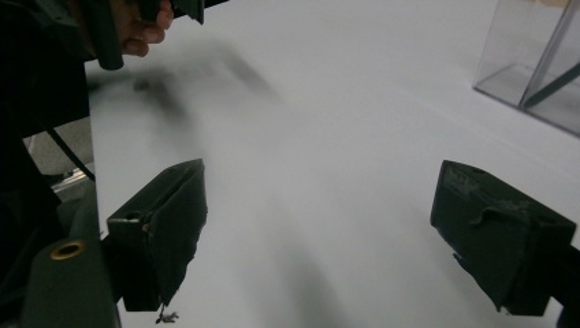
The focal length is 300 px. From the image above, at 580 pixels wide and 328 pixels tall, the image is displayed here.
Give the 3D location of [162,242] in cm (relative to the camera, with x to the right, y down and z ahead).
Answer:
(-2.9, 1.8, 6.8)

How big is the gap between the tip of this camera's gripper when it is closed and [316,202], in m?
0.091

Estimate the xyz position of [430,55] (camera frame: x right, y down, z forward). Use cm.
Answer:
(14.4, -11.1, 30.2)

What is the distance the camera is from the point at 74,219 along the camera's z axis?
0.929ft

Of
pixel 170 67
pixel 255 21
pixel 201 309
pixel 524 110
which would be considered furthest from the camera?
pixel 255 21

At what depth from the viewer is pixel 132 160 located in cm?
26.3

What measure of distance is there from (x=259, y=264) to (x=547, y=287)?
0.454 feet

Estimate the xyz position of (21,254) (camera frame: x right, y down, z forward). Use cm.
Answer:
(-19.5, 6.6, 21.5)

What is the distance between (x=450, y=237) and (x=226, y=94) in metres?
0.272

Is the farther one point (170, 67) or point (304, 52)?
point (170, 67)

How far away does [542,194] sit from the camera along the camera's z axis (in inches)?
6.95

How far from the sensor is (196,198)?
0.086 metres

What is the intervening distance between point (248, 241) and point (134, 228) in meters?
0.132

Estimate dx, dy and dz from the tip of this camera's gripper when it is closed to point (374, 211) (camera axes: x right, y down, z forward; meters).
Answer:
(0.045, 0.024, 0.076)

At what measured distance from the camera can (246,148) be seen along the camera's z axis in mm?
250

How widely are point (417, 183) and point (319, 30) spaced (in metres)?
0.271

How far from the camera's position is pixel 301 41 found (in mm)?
373

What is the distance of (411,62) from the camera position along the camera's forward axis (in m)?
0.300

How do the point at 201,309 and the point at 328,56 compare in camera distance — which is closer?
the point at 201,309

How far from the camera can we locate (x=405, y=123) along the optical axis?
0.785ft

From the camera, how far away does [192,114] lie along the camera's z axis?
0.981 ft

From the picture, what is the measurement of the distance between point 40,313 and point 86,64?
19.38 inches

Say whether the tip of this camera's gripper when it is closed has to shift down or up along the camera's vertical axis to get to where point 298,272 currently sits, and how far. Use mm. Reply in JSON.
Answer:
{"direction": "down", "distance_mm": 56}

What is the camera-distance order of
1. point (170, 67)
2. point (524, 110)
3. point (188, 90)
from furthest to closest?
point (170, 67)
point (188, 90)
point (524, 110)

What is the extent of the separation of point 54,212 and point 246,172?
0.709ft

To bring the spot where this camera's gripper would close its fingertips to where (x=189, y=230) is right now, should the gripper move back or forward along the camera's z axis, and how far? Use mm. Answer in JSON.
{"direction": "back", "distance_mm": 32}

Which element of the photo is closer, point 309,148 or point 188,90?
point 309,148
